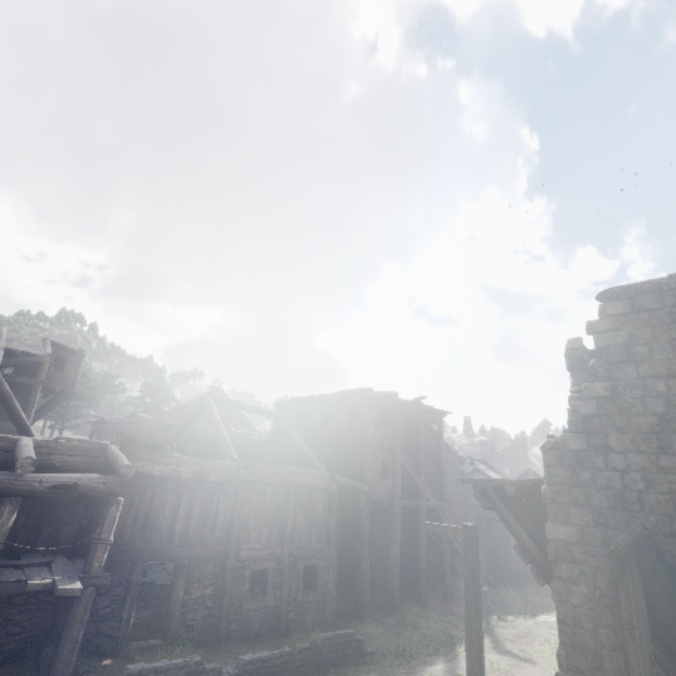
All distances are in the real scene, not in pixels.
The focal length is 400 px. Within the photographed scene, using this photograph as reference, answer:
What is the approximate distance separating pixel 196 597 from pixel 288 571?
12.1ft

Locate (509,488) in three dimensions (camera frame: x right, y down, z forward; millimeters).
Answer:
(4631, 4019, 10761)

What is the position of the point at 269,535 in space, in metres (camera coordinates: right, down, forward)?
(-2.67, 7.83, 16.40)

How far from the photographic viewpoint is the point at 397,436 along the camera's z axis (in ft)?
75.4

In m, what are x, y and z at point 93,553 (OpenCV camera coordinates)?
(-6.25, 5.52, 10.84)

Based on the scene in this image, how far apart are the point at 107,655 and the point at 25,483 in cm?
602

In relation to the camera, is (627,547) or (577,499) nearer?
(627,547)

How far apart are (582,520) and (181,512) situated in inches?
489

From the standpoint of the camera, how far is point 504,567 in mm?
28610

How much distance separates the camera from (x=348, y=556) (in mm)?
23105

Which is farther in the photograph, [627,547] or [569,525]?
[569,525]

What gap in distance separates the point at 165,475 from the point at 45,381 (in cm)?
1652

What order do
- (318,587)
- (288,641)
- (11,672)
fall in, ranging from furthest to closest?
(318,587)
(288,641)
(11,672)

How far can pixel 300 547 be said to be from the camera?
1711 cm

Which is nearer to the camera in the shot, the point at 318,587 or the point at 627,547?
the point at 627,547

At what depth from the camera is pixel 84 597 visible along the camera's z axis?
10.5 meters

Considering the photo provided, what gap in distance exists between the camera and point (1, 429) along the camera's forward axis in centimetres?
2428

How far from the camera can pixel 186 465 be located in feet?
49.1

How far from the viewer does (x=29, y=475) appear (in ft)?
34.1

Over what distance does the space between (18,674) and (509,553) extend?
27.8m

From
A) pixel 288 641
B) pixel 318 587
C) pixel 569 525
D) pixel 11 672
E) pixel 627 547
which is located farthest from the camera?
pixel 318 587

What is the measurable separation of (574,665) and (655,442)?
202 inches

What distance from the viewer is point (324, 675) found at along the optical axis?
41.3 ft
